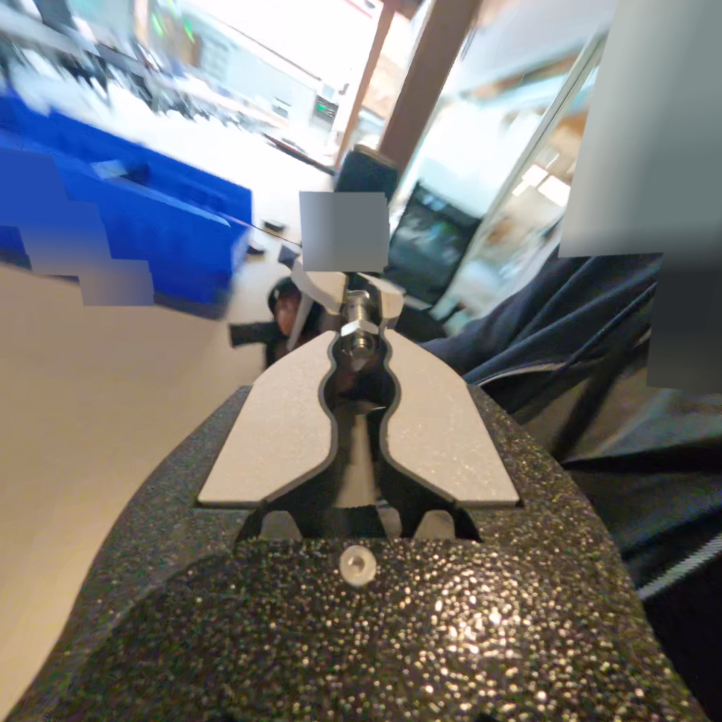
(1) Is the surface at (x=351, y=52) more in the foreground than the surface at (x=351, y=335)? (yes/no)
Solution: no
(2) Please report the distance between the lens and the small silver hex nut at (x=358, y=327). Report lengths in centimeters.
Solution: 13
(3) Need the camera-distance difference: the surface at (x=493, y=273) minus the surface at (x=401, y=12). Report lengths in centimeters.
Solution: -117
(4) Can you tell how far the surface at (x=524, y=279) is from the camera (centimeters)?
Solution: 223
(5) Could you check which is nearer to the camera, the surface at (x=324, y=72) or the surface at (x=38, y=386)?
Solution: surface at (x=38, y=386)
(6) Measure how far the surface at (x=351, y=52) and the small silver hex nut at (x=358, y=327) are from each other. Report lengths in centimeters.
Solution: 631
